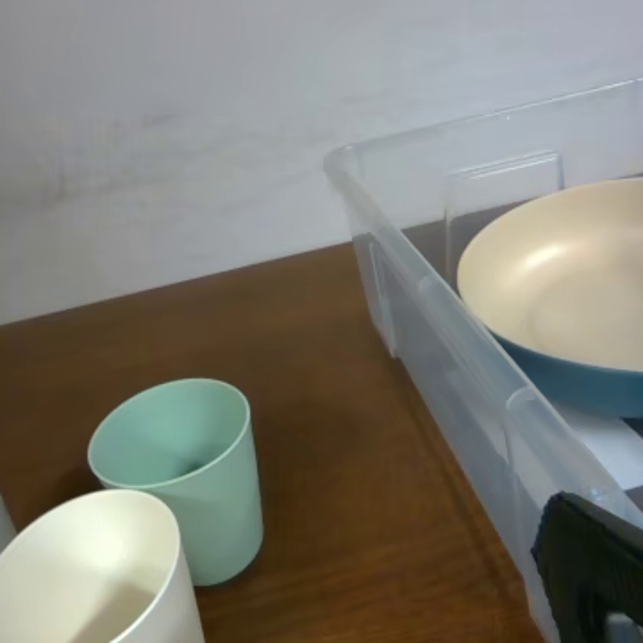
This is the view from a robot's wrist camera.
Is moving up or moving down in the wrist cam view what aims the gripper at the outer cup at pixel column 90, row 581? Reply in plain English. Down, in its own frame.
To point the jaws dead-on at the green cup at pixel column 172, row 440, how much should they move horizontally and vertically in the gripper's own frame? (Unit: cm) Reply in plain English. Move the gripper 5.2 cm left and 12.6 cm down.
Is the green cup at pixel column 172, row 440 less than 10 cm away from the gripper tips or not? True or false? false
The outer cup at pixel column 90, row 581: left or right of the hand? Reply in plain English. Should be left.
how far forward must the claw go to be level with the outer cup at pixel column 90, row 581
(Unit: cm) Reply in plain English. 10.8 cm more.
